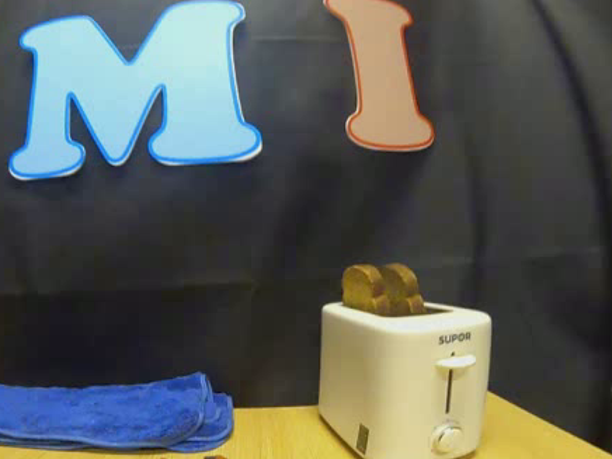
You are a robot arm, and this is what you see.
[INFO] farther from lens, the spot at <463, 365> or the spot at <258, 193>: The spot at <258, 193>
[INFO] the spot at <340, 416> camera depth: 0.456m
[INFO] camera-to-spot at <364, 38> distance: 0.658m
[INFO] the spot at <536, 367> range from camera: 0.604m
